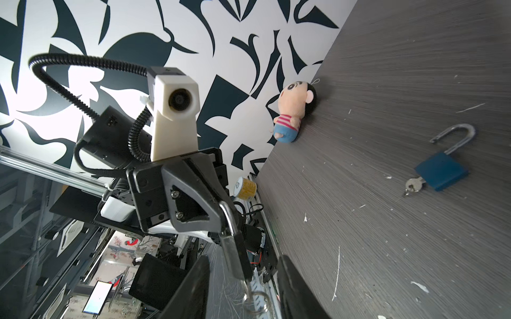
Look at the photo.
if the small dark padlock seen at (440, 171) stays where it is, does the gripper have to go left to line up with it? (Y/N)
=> N
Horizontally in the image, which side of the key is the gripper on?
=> left
